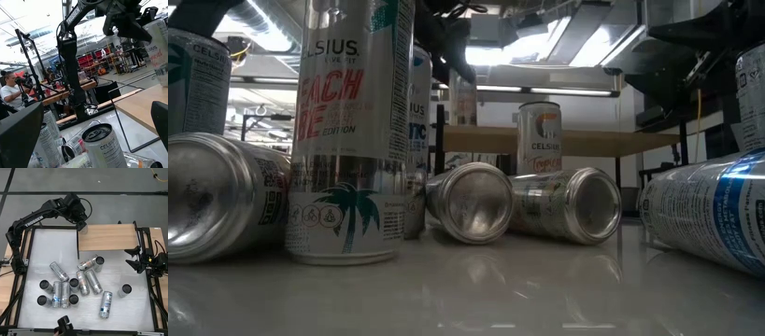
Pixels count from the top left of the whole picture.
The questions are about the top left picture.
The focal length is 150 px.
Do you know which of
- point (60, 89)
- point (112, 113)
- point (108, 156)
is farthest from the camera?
point (60, 89)

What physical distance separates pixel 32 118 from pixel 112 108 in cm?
72.7

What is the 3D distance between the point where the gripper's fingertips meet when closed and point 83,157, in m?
0.313

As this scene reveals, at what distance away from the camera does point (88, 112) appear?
80.3cm

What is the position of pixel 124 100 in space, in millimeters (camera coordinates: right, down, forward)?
(100, 41, 376)

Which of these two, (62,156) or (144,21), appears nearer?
(144,21)

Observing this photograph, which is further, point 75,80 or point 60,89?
point 60,89

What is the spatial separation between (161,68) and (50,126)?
1.348ft

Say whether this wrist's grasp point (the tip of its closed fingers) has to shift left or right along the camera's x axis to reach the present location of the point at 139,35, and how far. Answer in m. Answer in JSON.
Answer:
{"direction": "right", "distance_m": 0.120}

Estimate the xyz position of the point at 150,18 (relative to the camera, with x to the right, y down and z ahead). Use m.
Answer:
(0.172, -0.171, 0.387)

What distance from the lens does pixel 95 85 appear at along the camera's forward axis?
1858 millimetres

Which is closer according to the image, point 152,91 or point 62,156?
point 152,91

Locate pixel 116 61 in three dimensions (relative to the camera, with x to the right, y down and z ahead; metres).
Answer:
(1.080, -0.738, 5.026)

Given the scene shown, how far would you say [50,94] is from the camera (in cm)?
220.4

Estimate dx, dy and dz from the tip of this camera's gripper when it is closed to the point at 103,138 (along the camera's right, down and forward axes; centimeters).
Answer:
(2.0, 6.6, 12.4)

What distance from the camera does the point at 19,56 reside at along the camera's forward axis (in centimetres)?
461.8

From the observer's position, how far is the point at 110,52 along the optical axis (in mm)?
4960

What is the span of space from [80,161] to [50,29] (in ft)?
14.998

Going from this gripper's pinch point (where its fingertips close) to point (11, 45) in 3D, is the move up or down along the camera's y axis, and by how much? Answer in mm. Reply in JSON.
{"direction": "up", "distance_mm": 1152}

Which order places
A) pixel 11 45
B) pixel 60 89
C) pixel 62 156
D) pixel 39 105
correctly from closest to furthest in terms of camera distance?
1. pixel 39 105
2. pixel 62 156
3. pixel 60 89
4. pixel 11 45

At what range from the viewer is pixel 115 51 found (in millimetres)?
4997

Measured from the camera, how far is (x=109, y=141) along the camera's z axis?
0.766 feet

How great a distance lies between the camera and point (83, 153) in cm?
39.0

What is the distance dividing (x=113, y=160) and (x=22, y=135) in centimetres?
19.7

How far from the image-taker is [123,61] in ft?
16.333

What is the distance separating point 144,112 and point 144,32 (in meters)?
0.188

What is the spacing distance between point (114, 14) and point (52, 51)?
4524mm
